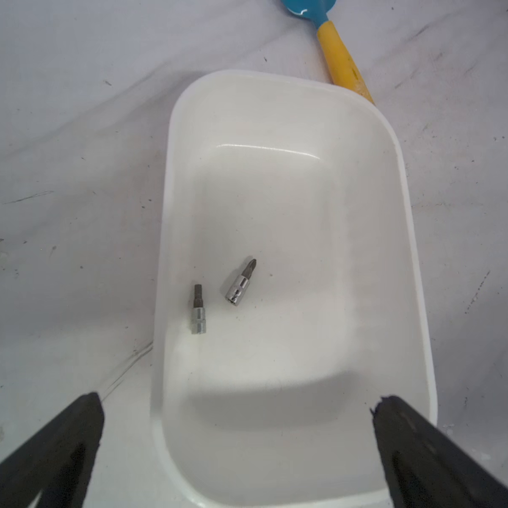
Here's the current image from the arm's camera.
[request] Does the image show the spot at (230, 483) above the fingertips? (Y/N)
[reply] N
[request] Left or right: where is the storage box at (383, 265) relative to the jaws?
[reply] right
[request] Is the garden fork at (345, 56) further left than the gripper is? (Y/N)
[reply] N
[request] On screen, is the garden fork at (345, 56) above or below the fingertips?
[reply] above
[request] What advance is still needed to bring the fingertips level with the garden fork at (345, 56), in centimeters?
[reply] 26.3 cm
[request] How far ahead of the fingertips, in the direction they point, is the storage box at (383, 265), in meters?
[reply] 0.123 m
